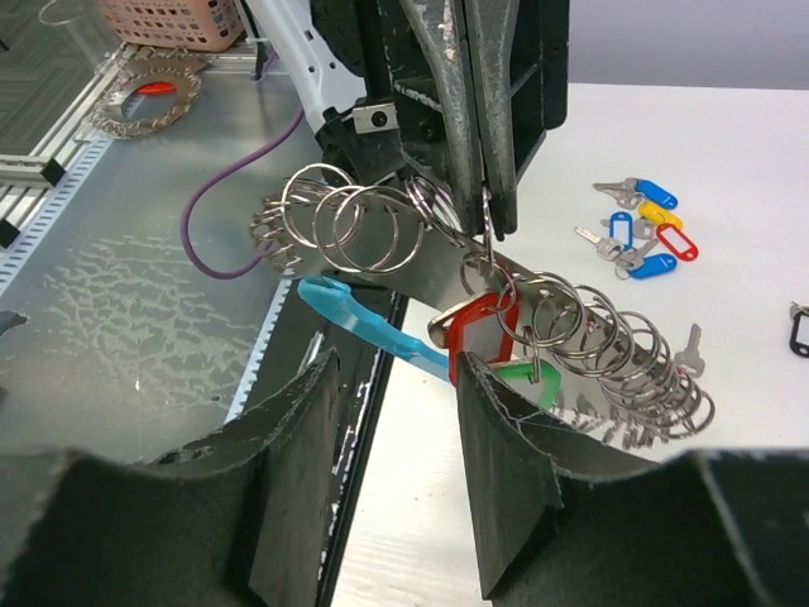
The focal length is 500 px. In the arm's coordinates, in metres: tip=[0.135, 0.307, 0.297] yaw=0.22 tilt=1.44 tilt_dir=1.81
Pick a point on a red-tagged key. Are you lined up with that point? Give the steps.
Red-tagged key: pixel (678, 243)
Going straight down, the gripper lands at: (440, 514)
Gap right in the picture ≈ 0.250 m
Gap up in the picture ≈ 0.247 m
Picture right, in the arm's axes = (cos(yaw), sin(yaw)) = (cos(0.22), sin(0.22)) = (0.976, 0.218)
Picture up, in the arm's axes = (-sin(yaw), cos(yaw)) = (-0.218, 0.976)
Move = gap right × picture right + gap up × picture up = 0.250 × (0.976, 0.218) + 0.247 × (-0.218, 0.976) = (0.190, 0.296) m
Target = tip + move = (0.135, 0.307) + (0.190, 0.296) = (0.325, 0.603) m
Length of the move = √(0.190² + 0.296²) = 0.352 m
Lined up (within 0.02 m)? 0.352 ≥ 0.02, so no
